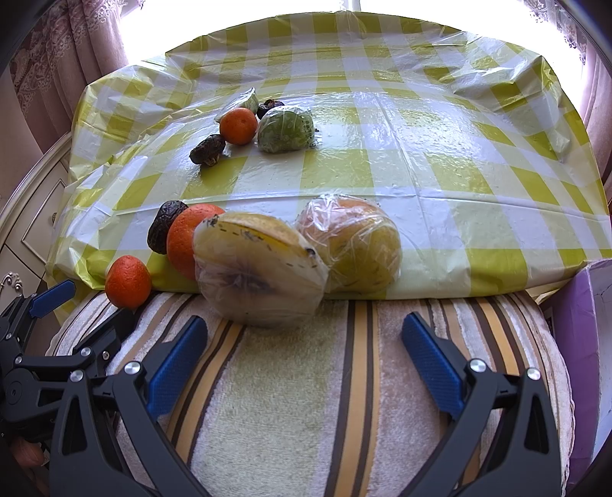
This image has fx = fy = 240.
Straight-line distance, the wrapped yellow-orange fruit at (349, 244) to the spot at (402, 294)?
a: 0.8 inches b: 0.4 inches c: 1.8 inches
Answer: c: 1.8 inches
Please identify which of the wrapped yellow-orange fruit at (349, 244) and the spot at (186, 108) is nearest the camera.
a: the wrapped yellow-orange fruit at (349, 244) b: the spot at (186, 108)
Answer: a: the wrapped yellow-orange fruit at (349, 244)
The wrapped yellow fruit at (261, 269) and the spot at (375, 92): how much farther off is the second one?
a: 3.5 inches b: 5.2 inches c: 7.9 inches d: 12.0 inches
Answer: c: 7.9 inches
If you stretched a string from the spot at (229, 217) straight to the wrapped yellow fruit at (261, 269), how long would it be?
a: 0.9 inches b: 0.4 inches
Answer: a: 0.9 inches
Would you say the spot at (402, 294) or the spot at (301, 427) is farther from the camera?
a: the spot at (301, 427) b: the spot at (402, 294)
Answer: b: the spot at (402, 294)
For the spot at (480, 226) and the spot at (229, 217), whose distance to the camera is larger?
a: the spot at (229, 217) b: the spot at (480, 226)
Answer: b: the spot at (480, 226)
